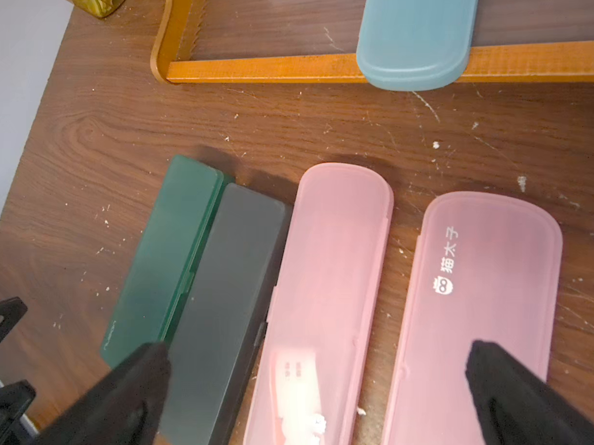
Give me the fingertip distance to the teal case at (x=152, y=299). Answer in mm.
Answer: ~250 mm
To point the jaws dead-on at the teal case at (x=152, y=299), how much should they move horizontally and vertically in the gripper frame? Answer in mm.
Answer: 139 mm left; 138 mm down
